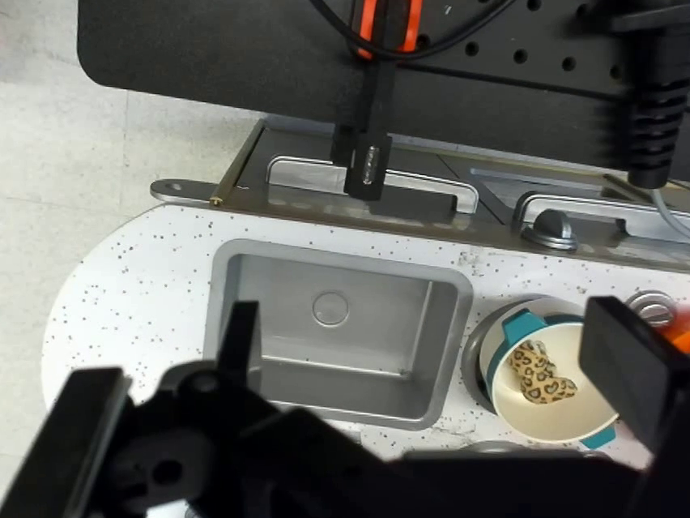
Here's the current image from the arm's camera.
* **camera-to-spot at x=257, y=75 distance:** 34.6 centimetres
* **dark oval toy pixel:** Not visible
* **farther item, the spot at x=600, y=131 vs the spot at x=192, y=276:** The spot at x=192, y=276
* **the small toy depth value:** 58.8 centimetres
